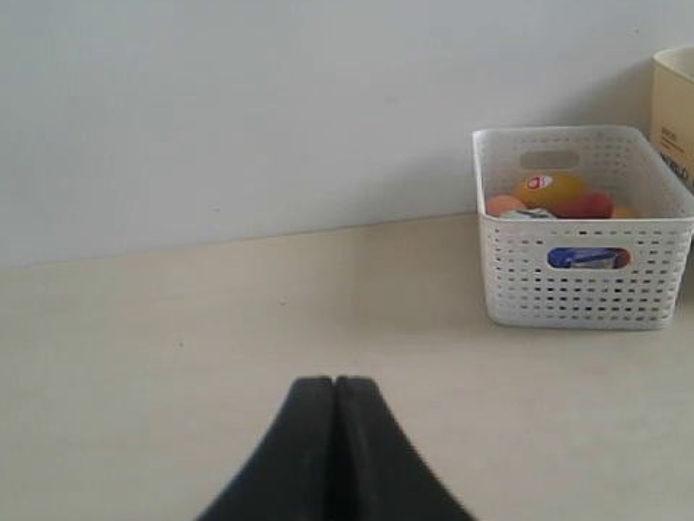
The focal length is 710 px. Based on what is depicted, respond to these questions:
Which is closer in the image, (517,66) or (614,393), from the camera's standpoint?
(614,393)

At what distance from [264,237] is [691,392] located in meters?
0.39

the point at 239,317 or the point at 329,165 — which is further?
the point at 329,165

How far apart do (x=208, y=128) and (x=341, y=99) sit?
0.396ft

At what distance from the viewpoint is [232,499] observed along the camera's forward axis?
7.9 centimetres

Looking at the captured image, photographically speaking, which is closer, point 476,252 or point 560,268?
point 560,268

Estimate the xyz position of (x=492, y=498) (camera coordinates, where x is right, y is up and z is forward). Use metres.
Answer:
(0.076, -0.124, 0.382)

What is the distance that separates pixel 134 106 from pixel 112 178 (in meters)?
0.07

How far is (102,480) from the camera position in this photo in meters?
0.41

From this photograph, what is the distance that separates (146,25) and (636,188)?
16.90 inches

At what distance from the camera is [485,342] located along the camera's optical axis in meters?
0.51

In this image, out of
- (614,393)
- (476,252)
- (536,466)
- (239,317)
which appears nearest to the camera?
(536,466)

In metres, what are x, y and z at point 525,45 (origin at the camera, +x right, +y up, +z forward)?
(0.159, 0.191, 0.638)

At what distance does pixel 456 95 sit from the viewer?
65.1 centimetres

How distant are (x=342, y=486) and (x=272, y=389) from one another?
0.39 m

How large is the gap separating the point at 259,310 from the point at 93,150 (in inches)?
8.33

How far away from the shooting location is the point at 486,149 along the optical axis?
67.1cm

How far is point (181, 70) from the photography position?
1.976 feet

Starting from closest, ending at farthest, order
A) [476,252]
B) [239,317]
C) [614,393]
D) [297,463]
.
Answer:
[297,463]
[614,393]
[239,317]
[476,252]

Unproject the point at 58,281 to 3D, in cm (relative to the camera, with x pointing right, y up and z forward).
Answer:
(-25.8, -1.9, 63.9)

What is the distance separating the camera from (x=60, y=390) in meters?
0.49

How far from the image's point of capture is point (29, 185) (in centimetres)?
63.2

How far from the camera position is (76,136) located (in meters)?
0.62
